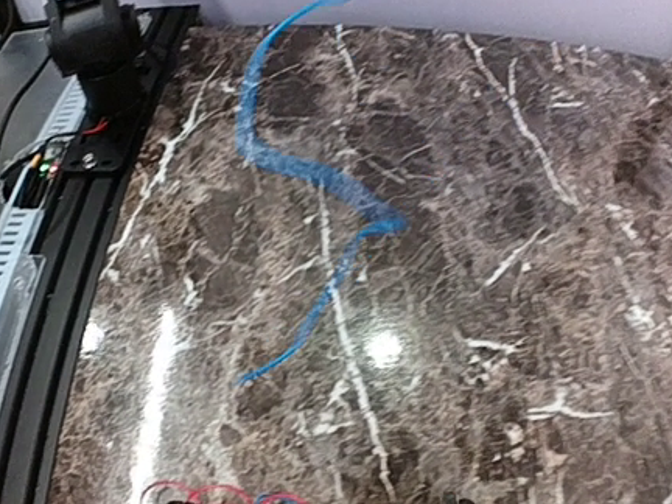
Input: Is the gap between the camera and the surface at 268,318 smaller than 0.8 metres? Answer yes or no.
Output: yes
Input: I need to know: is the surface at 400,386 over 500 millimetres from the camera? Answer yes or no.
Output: no
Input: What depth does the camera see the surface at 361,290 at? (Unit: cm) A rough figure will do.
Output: I'd say 41 centimetres.
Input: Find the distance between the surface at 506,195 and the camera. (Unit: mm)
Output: About 472 millimetres from the camera.
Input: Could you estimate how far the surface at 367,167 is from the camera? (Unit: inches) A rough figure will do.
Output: Its depth is about 19 inches.
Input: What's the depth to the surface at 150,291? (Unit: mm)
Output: Around 410 millimetres.
